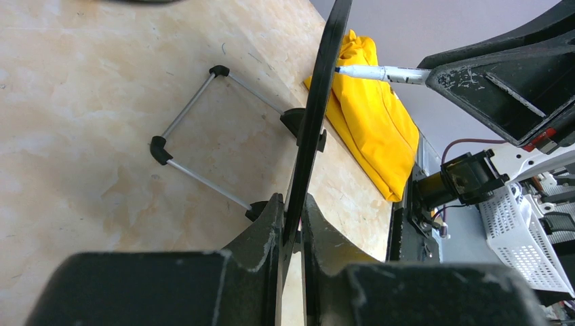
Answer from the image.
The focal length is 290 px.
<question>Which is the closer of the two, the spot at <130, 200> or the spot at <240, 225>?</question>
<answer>the spot at <130, 200></answer>
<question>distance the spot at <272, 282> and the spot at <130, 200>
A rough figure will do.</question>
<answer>7 inches</answer>
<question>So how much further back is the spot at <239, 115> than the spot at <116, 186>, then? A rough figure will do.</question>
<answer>5 inches</answer>
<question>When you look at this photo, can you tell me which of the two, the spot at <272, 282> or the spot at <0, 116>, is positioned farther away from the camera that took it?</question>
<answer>the spot at <0, 116></answer>
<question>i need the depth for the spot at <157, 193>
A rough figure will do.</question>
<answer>9 inches</answer>
